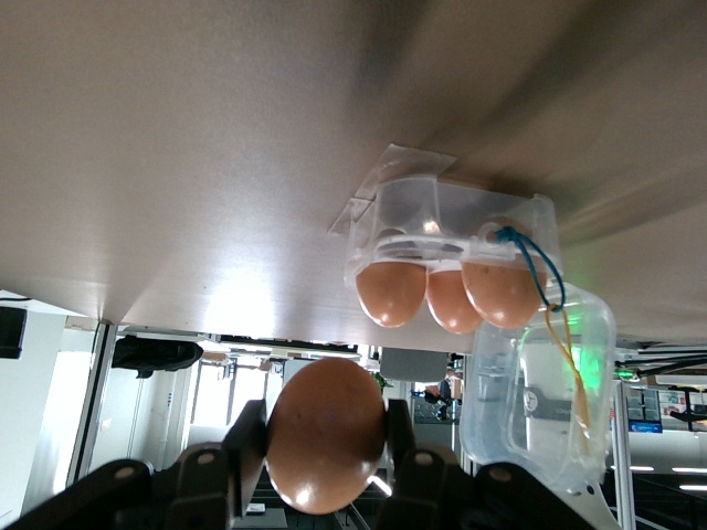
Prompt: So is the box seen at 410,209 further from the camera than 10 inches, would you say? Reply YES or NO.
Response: NO.

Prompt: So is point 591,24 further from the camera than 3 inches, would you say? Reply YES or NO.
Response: YES.

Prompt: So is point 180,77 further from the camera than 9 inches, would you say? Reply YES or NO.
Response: NO.

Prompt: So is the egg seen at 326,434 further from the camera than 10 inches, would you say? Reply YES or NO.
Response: NO.

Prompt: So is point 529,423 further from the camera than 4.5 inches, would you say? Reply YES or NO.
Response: YES.

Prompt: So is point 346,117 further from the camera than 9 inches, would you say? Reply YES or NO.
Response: NO.

